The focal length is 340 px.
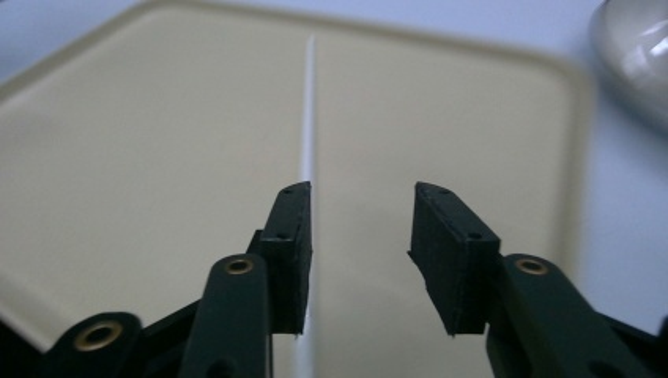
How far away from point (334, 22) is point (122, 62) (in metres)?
0.175

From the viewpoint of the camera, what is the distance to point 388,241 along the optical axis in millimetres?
155

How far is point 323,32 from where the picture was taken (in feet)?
0.887

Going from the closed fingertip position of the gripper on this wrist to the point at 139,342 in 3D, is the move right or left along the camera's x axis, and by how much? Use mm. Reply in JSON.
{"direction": "left", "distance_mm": 41}

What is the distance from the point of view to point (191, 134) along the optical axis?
0.212m

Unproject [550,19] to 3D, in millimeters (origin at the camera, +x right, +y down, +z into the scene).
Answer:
(166, -130, 259)

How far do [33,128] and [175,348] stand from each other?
0.835 feet

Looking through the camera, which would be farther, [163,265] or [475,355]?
[163,265]

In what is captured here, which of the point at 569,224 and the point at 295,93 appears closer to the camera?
the point at 569,224

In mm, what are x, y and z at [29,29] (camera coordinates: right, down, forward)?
(-294, -156, 330)

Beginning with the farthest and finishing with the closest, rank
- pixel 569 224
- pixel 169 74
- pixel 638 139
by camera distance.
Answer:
pixel 169 74 > pixel 638 139 > pixel 569 224

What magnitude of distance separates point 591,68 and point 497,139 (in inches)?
3.84

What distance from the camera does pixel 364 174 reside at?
180mm

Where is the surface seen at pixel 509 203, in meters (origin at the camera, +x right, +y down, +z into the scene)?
(0.084, 0.007, 0.161)

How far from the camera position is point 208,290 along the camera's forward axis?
2.39 inches

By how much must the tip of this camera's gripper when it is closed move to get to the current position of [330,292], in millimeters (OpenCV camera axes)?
(-10, 35, 31)

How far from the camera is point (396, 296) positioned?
13.9 centimetres

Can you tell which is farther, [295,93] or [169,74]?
[169,74]

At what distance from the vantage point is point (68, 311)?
15.0cm

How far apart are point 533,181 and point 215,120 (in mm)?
186

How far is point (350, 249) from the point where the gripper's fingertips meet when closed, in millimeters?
46

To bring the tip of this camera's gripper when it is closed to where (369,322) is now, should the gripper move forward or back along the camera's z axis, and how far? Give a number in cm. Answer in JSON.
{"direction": "forward", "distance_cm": 2.2}

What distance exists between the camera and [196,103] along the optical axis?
232 mm

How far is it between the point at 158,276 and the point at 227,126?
9.9cm

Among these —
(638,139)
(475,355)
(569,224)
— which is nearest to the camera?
(475,355)

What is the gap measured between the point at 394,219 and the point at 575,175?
0.300ft

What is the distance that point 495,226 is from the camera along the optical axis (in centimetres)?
15.4
